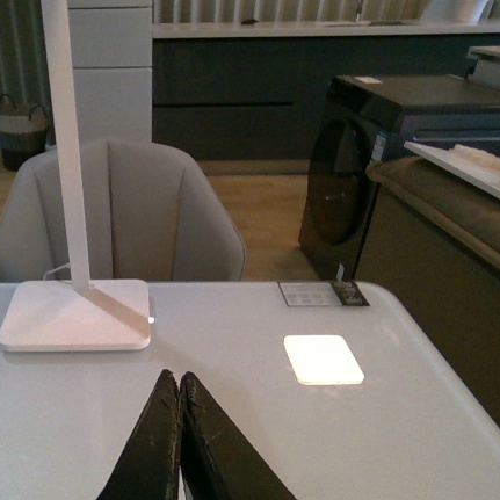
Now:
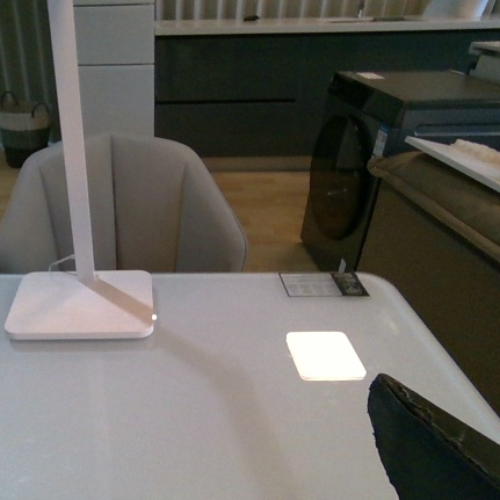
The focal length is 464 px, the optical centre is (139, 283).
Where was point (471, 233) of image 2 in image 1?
[471, 240]
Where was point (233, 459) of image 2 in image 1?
hidden
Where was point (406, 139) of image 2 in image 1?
[405, 144]
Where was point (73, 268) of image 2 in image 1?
[68, 277]
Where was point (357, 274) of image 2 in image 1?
[357, 283]
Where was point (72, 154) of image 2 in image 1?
[67, 163]
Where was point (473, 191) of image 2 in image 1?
[473, 198]
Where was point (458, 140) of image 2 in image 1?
[457, 146]
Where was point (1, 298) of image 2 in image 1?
out of view
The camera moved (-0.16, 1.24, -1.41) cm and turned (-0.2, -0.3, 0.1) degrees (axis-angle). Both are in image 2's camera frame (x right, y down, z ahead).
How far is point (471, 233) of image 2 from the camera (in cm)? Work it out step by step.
Same point in image 1: (471, 240)
Lens distortion: small
Without the rotation = (471, 240) rotated by (0.2, 0.3, -0.1) degrees = (475, 238)
Disparity in y = 238 - 233 = 5 px, too small to triangulate
Estimated depth ≈ 119.6 cm
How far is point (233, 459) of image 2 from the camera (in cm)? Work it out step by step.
Same point in image 1: hidden, so can't triangulate
Estimated depth ≈ 50.8 cm
